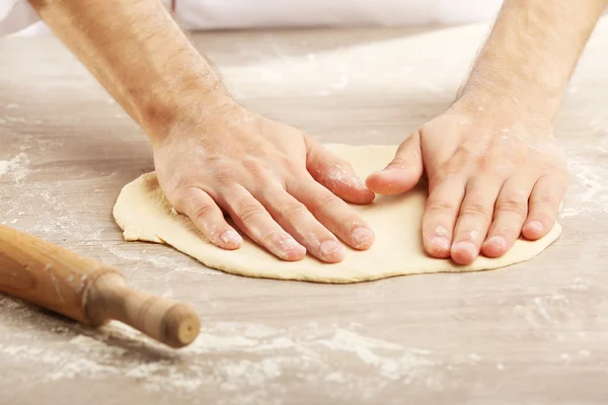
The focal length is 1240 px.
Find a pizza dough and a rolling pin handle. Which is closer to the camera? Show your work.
Pizza dough: pixel (357, 266), depth ≈ 96.1 cm
Rolling pin handle: pixel (142, 311), depth ≈ 84.2 cm
Compare the depths: 84.2 < 96.1
Answer: rolling pin handle
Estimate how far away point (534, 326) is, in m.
0.899
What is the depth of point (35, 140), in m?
1.229
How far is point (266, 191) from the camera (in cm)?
102.6
